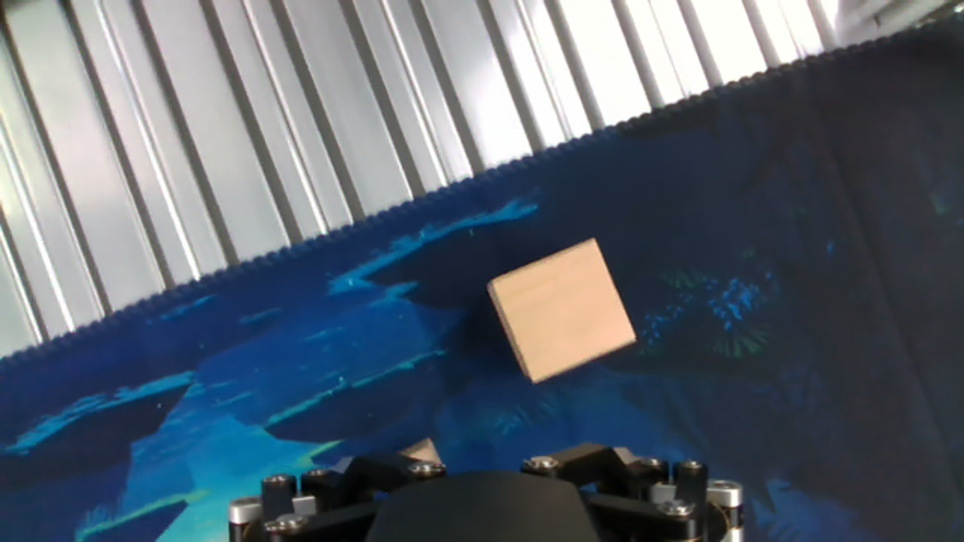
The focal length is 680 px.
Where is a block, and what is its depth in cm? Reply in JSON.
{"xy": [558, 301], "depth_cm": 36.5}
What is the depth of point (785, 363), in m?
0.432
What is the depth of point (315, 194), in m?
0.420
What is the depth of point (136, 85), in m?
0.416
